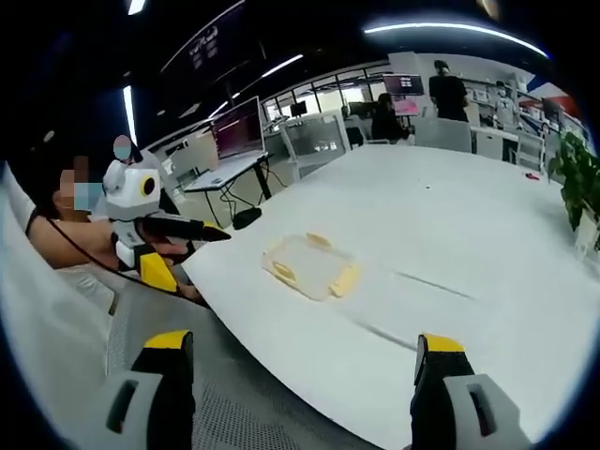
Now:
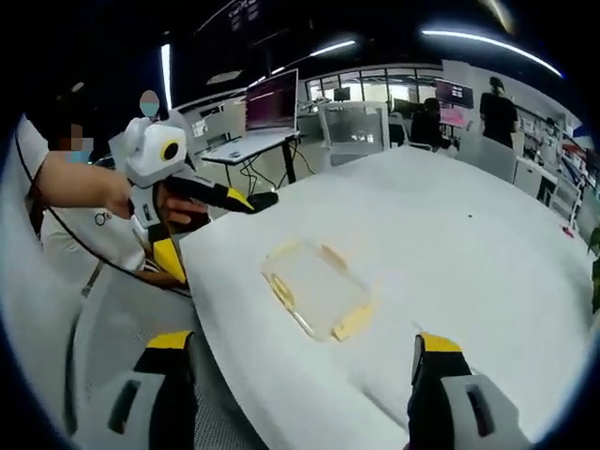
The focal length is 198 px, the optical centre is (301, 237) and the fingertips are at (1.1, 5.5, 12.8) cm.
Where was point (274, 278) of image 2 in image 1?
[275, 265]
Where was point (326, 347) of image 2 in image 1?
[328, 304]
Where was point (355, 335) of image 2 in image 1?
[350, 290]
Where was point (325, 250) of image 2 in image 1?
[310, 237]
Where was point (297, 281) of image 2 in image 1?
[294, 263]
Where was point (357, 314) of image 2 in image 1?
[346, 273]
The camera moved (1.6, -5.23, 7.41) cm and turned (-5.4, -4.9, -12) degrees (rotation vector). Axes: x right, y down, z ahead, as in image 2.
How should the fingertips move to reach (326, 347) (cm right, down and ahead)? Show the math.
Same point in image 1: (328, 304)
Lens distortion: too large to triangulate
Depth ≈ 21.5 cm
Right of the camera ≈ 3.2 cm
Down from the camera ≈ 13.5 cm
Offset = (right, down, depth) − fingertips = (3.2, 13.5, 21.5) − (1.1, 5.5, 12.8) = (2.1, 8.0, 8.7) cm
Between the fingers? no
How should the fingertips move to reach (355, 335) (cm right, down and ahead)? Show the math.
Same point in image 1: (350, 290)
Lens distortion: too large to triangulate
Depth ≈ 22.1 cm
Right of the camera ≈ 6.9 cm
Down from the camera ≈ 12.3 cm
Offset = (right, down, depth) − fingertips = (6.9, 12.3, 22.1) − (1.1, 5.5, 12.8) = (5.8, 6.8, 9.3) cm
Between the fingers? no
